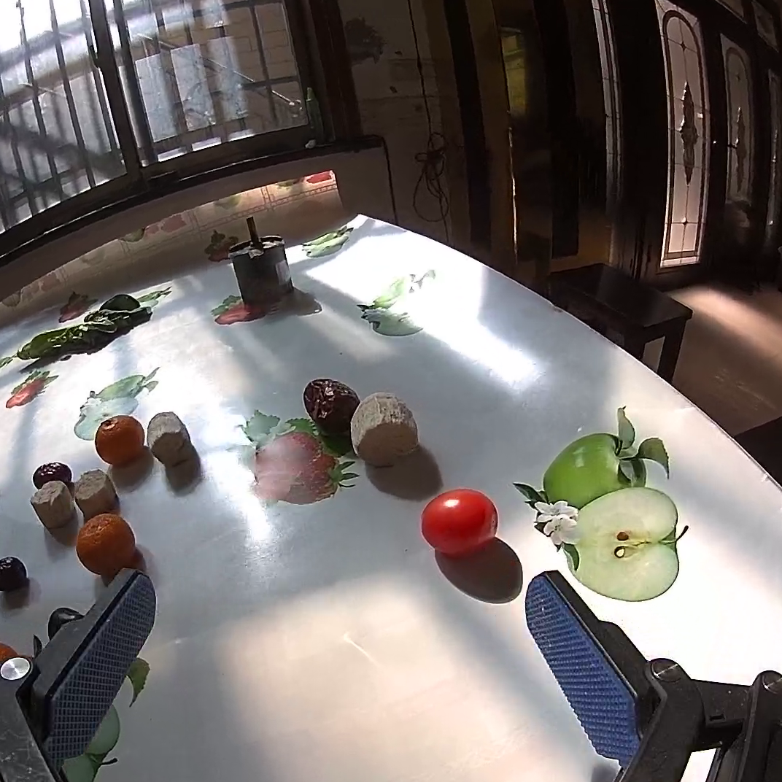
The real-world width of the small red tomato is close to 3.1 cm.
